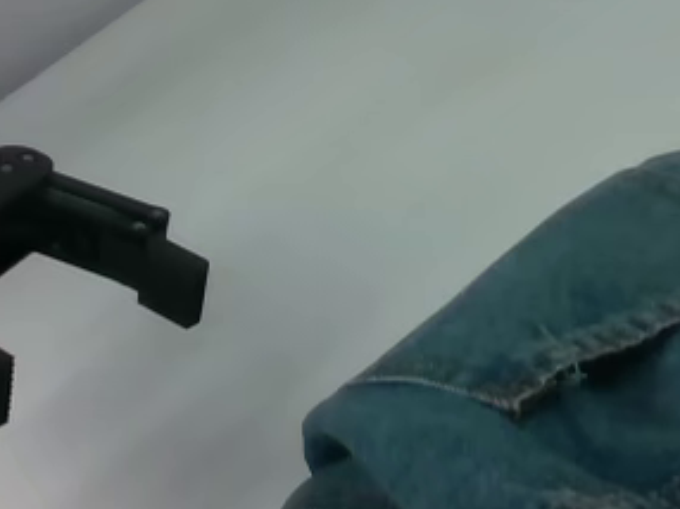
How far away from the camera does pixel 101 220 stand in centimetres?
43.6

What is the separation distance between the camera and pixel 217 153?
66.1cm

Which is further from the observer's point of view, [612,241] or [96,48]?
[96,48]

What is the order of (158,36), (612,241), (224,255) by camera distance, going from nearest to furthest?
(612,241) → (224,255) → (158,36)

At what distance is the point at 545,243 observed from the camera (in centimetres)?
44.7

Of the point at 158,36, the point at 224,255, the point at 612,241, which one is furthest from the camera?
the point at 158,36

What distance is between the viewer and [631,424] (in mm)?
377

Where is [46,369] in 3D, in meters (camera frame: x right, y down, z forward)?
(-0.117, 0.046, 0.587)

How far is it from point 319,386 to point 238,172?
0.17 metres

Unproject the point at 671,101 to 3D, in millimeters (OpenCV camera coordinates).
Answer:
(119, -55, 510)

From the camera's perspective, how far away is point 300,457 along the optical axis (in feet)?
1.52

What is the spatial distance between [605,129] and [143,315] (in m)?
0.20

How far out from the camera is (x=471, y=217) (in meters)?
0.52

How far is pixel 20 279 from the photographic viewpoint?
2.159 feet

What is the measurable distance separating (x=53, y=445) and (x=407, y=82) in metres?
0.21

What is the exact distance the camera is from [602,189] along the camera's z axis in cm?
46.2

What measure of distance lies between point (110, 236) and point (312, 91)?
24.4 cm

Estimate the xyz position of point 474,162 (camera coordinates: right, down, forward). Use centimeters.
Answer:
(5.1, -3.5, 54.5)

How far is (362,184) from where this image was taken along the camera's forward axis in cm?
57.5

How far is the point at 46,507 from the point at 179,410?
56 millimetres

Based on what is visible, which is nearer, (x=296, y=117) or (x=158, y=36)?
(x=296, y=117)

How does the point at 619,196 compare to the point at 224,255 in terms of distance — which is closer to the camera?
the point at 619,196

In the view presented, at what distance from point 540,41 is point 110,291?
20.8 centimetres
